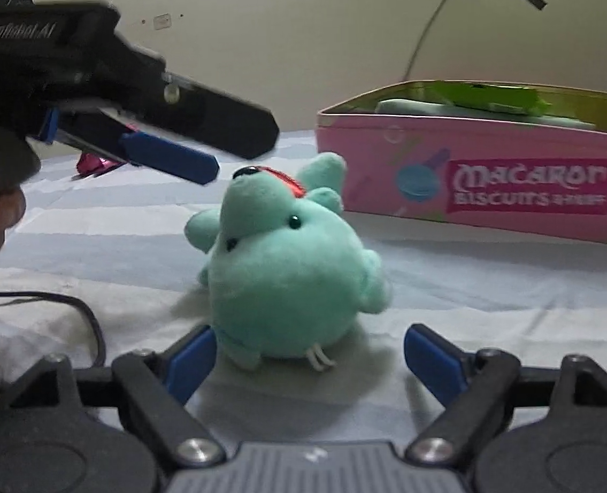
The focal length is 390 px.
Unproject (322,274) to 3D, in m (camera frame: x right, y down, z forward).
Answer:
(0.007, 0.010, 0.143)

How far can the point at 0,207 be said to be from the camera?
134mm

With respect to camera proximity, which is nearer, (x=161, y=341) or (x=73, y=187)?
(x=161, y=341)

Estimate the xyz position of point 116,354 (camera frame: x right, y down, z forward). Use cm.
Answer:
(-9.9, 5.7, 19.0)

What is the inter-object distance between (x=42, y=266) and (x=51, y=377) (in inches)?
10.40

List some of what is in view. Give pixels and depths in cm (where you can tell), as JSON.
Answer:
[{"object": "wall", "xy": [305, 5], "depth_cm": 52.0}, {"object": "black cable", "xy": [47, 297]}]

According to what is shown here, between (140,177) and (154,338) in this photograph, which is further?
(140,177)

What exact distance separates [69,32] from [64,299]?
0.676 feet

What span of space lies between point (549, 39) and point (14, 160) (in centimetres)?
64.6

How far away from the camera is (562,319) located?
0.172m

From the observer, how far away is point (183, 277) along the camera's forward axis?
0.828 feet

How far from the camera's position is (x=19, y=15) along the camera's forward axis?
0.080m

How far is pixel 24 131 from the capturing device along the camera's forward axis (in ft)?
0.422

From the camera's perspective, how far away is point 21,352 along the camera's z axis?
18.9cm

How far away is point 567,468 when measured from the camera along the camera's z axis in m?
0.045

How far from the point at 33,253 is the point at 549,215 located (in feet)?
1.383

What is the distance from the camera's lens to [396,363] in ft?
0.553

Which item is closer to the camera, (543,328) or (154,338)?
(543,328)
